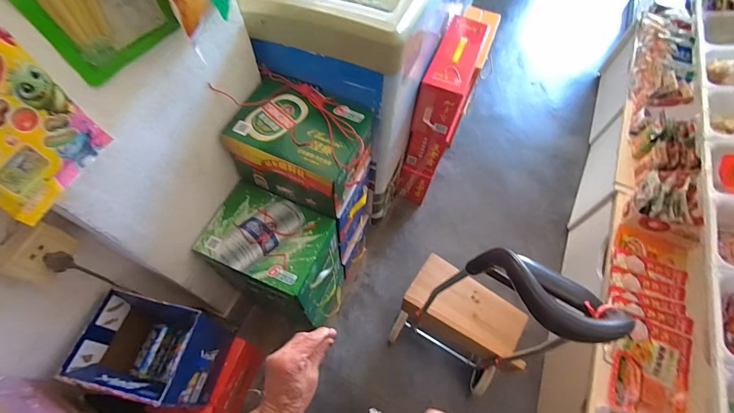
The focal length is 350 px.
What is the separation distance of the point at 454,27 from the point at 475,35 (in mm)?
71

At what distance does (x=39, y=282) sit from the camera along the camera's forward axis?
61.2 centimetres

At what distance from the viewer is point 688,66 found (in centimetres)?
133.9

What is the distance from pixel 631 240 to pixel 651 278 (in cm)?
12.4

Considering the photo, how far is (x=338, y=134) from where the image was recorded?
767 mm

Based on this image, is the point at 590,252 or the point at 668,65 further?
the point at 668,65

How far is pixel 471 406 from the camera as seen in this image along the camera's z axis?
3.723ft

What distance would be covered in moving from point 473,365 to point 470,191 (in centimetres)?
71.2

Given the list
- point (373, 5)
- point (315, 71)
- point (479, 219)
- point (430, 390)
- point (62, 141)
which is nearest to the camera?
point (62, 141)

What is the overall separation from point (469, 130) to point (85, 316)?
152.5 cm

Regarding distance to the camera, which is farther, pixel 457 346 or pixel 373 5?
pixel 457 346

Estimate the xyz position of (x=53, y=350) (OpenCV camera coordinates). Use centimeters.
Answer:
(-60.4, 27.7, 68.3)

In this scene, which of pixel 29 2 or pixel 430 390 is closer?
pixel 29 2

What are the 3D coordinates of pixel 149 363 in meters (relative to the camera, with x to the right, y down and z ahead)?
(-0.541, 0.390, 0.878)

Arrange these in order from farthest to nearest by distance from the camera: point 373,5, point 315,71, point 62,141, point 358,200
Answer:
point 358,200, point 315,71, point 373,5, point 62,141

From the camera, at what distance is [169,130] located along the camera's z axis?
0.64 meters

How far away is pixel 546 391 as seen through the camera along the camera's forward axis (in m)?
1.08

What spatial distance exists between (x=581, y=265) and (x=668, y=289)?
248 millimetres

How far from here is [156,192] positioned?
667 millimetres

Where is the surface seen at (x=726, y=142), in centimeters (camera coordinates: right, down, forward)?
(89.8, -16.0, 88.3)

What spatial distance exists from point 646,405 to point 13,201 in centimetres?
126.0

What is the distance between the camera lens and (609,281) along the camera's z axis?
1.01 m

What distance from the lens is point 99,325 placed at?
73.9cm
